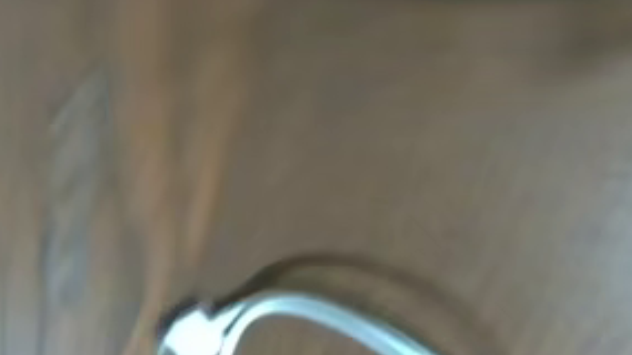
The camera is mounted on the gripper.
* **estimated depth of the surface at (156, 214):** 8.2 inches
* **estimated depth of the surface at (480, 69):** 6.1 inches
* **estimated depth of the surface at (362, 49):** 6.4 inches
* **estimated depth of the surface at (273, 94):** 7.0 inches
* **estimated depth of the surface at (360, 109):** 6.6 inches
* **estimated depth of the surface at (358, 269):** 7.3 inches
